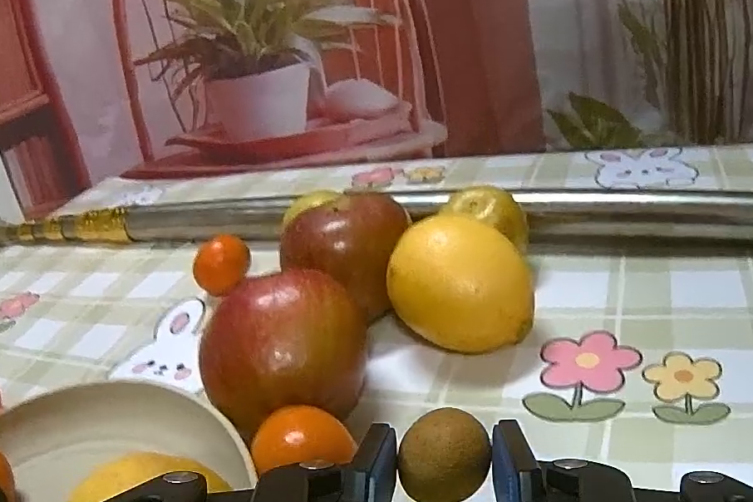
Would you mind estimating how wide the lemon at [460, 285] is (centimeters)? 5.9
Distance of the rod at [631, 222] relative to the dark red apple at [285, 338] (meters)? 0.185
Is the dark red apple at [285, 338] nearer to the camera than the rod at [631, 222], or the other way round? dark red apple
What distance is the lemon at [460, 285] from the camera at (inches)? 9.5
